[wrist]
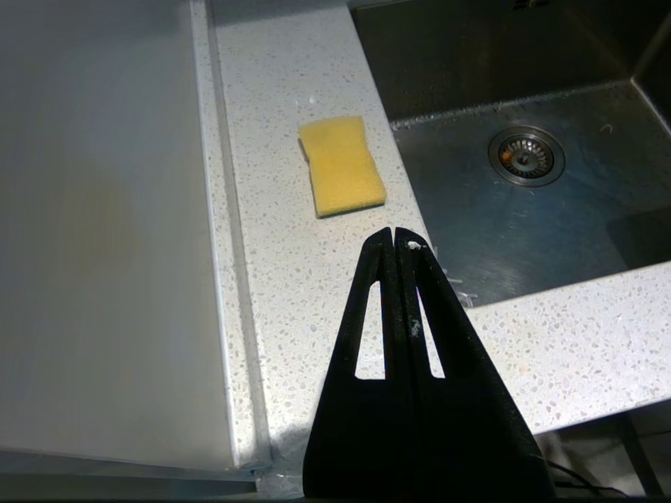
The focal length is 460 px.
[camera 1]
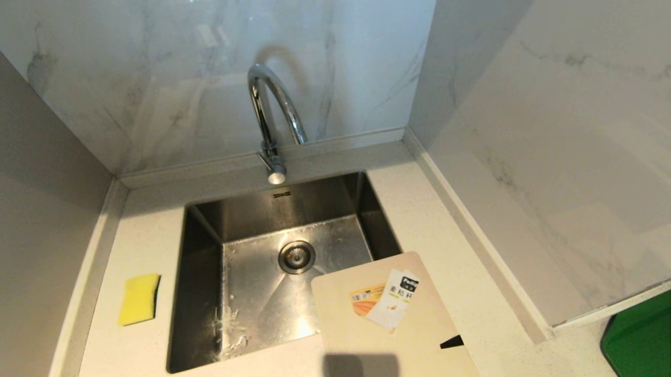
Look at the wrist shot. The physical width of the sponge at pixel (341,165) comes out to 0.06 meters.
